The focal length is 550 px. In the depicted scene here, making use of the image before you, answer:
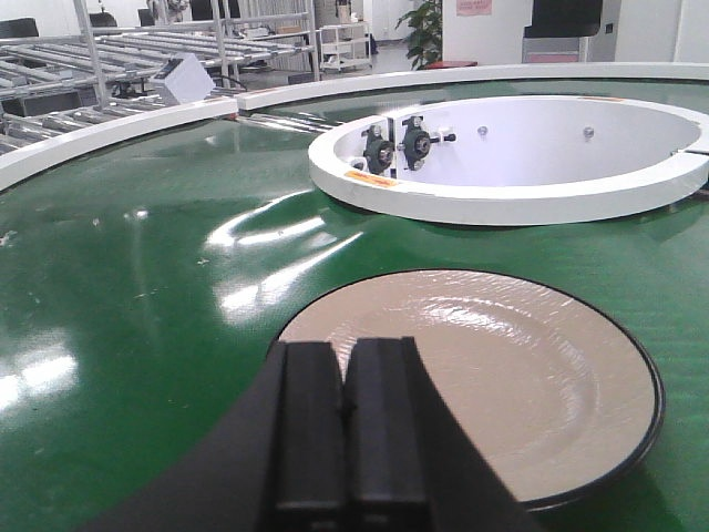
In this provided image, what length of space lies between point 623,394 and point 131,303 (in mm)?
403

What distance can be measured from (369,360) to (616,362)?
0.261m

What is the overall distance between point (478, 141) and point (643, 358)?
0.855 meters

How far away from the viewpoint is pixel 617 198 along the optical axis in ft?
1.898

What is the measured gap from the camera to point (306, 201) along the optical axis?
72.7 centimetres

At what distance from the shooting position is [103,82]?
74.56 inches

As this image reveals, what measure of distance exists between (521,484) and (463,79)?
1.463m

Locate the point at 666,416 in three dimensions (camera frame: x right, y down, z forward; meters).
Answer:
(0.194, 0.103, 0.326)

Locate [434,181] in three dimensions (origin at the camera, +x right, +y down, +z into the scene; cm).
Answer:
(19.5, -12.5, 111.9)

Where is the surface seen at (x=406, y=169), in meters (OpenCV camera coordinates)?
(0.130, -0.143, 1.072)

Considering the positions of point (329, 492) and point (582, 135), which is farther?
point (582, 135)

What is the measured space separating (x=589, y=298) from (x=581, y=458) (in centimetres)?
21.8

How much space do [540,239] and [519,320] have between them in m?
0.213

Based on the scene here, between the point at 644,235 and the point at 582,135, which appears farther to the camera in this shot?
the point at 582,135

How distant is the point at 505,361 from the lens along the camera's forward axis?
1.130ft

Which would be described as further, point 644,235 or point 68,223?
point 68,223

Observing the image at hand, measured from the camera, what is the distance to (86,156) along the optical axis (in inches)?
41.98

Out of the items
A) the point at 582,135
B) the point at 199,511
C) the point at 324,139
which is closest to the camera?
the point at 199,511

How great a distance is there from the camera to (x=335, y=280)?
511 millimetres

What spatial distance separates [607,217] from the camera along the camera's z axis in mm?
586

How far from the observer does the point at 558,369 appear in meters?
0.329

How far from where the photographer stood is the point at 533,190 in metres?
0.589

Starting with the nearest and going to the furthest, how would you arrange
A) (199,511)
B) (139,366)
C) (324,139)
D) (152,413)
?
1. (199,511)
2. (152,413)
3. (139,366)
4. (324,139)
